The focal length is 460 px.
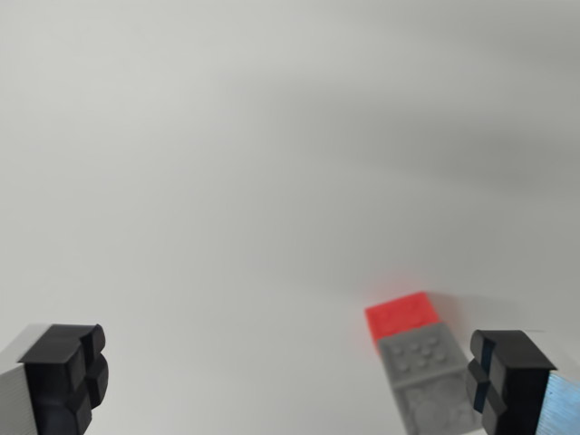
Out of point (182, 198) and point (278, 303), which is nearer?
point (182, 198)

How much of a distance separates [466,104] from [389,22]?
84mm

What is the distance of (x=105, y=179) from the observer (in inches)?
14.47

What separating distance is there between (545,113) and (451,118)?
7.0 cm

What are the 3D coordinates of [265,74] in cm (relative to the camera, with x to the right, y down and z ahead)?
(-2.4, -10.7, 34.2)

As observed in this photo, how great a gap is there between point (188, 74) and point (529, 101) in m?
0.256

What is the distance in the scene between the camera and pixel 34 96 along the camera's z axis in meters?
0.347

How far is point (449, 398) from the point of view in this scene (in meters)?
0.302

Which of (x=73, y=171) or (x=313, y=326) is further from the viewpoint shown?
(x=313, y=326)

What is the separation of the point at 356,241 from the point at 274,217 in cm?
7.2

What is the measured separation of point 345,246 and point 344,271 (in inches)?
0.92

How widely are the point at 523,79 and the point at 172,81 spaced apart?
0.261m

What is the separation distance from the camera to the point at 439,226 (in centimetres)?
37.9

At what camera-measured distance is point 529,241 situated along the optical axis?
1.260 feet

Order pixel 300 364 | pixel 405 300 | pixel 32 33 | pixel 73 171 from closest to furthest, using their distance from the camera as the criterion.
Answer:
1. pixel 32 33
2. pixel 73 171
3. pixel 405 300
4. pixel 300 364

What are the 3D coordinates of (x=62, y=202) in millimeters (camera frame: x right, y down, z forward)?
(-189, -13, 373)

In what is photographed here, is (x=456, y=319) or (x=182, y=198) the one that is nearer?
(x=182, y=198)

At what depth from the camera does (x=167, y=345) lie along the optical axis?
1.363ft

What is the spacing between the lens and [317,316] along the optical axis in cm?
40.6

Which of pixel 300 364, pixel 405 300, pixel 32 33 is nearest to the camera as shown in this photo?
pixel 32 33

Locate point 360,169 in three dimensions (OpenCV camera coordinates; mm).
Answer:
(50, -40, 364)

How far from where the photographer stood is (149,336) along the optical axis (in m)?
0.412

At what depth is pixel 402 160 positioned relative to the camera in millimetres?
362
